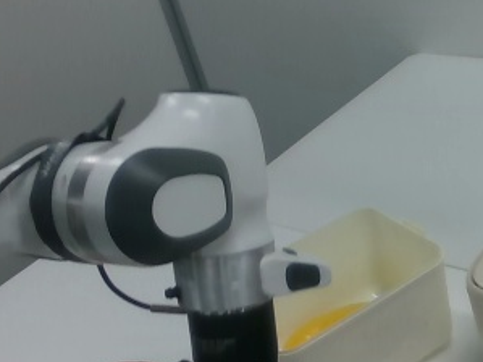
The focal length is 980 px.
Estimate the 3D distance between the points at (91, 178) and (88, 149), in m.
0.042
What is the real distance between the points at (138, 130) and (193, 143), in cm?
4.3
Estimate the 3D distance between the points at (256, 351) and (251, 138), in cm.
18.0
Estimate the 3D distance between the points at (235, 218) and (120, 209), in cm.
11.5
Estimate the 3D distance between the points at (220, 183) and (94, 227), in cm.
10.1
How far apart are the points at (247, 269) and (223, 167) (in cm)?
8.9
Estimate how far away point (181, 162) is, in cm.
73.6
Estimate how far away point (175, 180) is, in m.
0.724
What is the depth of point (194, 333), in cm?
83.4
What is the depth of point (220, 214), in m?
0.763
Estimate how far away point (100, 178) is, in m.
0.714
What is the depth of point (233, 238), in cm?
80.1
